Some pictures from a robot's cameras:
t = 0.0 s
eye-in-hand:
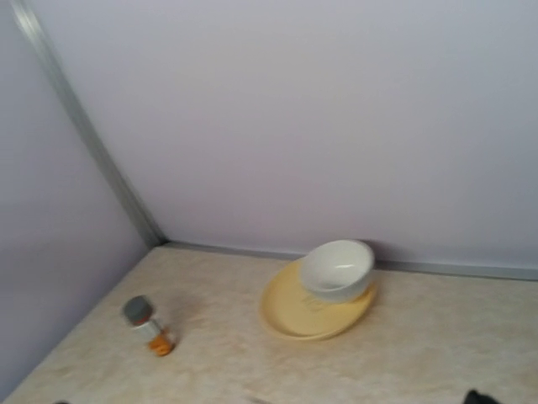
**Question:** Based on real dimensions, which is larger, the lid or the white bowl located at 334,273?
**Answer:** white bowl

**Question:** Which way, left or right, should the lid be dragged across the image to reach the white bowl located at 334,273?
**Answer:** right

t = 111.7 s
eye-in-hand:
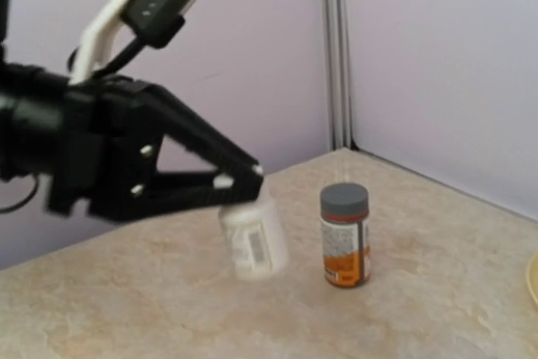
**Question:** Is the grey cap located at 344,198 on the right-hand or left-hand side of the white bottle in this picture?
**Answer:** right

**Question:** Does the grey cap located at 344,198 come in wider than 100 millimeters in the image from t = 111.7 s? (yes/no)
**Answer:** No.

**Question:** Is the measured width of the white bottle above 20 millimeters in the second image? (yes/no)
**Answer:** Yes.

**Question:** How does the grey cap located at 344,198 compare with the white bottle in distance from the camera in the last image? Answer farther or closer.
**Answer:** farther

